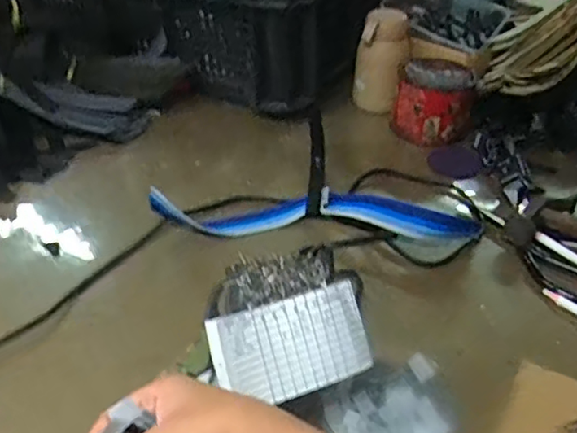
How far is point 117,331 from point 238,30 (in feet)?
1.53

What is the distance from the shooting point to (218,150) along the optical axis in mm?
797

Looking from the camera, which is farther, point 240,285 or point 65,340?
point 65,340

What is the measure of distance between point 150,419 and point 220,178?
0.43 meters

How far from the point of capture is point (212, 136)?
82.7cm

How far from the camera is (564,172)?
2.529 feet

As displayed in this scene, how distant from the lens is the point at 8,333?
52.4 centimetres

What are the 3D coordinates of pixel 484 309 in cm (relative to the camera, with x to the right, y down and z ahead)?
(18.3, 8.7, 55.7)

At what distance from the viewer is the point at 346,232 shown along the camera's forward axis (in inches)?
25.20

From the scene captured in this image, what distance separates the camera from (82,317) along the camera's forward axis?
534mm

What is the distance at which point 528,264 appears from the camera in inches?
24.09

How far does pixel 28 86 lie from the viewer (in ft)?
2.58

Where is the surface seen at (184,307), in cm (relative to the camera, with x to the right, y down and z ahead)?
(-9.1, 8.0, 53.3)

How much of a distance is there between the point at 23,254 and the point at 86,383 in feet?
0.64

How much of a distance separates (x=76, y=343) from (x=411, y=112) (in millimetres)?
521

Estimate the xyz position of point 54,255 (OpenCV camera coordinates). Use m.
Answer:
(-0.235, 0.040, 0.613)

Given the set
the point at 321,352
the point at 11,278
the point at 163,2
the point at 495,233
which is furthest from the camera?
the point at 163,2

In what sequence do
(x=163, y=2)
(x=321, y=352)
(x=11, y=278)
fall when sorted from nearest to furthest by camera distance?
(x=321, y=352), (x=11, y=278), (x=163, y=2)

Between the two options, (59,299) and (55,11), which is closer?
(59,299)

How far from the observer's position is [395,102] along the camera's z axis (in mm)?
831

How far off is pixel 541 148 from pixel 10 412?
69.7 centimetres

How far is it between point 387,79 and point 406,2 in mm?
202

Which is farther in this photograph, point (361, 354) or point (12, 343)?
point (12, 343)
